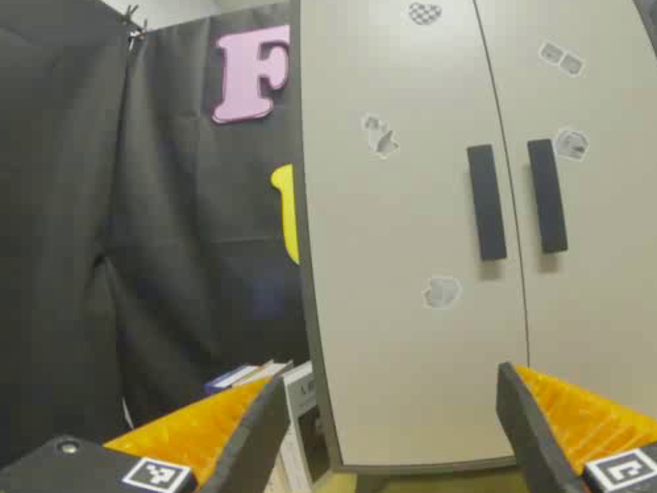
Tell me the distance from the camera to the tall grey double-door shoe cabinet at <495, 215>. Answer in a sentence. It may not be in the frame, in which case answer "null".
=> It's about 449 millimeters away.
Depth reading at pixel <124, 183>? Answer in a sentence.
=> I'd estimate 1138 millimeters.
